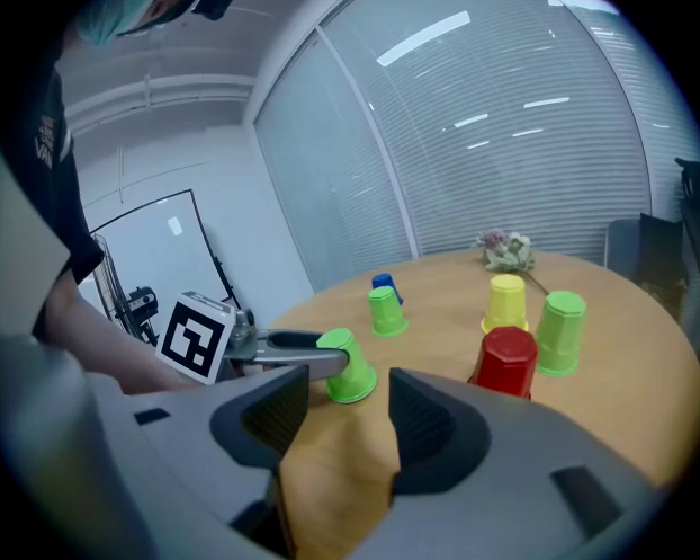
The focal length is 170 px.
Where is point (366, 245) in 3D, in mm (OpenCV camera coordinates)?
(99, -211, 1010)

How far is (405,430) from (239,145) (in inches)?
90.11

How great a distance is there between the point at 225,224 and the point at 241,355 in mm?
1629

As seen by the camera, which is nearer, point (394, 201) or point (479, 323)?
point (479, 323)

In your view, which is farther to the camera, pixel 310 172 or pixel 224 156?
pixel 224 156

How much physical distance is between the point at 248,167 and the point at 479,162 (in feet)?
6.219

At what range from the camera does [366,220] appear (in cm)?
94.0

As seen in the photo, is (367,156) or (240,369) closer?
(240,369)

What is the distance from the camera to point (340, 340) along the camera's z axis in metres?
0.198

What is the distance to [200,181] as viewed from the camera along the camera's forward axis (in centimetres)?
113.9

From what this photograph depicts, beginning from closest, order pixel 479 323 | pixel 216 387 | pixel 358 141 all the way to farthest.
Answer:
pixel 216 387
pixel 479 323
pixel 358 141

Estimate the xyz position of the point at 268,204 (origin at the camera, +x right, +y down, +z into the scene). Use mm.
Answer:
(-792, -737, 1480)

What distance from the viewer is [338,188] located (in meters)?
0.972

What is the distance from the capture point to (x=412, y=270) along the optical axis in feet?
2.045

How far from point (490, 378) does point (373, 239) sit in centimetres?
91.4

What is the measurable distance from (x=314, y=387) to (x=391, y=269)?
59.0cm

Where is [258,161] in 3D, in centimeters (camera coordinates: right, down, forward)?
(-92.5, -120.4, 139.4)

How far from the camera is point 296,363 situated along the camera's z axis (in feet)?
0.503

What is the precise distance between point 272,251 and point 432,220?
136.4 centimetres

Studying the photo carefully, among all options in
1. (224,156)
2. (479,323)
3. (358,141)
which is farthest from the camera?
(224,156)

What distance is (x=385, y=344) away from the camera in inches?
11.28

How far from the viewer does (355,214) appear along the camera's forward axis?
0.973 m

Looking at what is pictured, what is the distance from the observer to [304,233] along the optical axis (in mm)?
1382
